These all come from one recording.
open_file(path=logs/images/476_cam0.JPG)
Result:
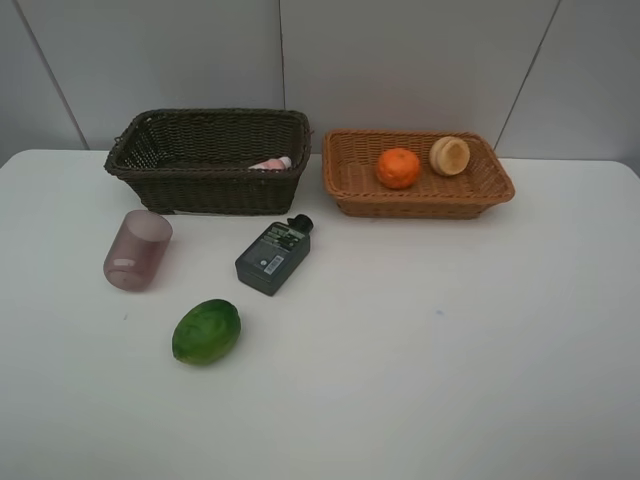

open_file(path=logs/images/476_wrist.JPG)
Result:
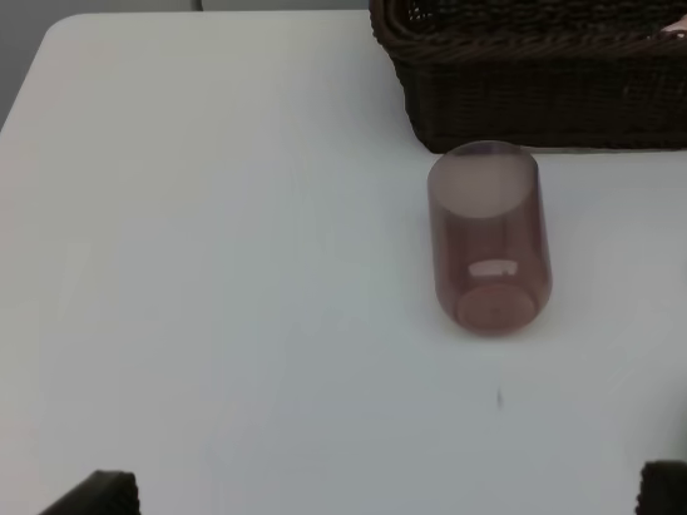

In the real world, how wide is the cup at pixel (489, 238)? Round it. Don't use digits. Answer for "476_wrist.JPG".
Six centimetres
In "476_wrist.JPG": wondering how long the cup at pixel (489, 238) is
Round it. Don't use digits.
Eleven centimetres
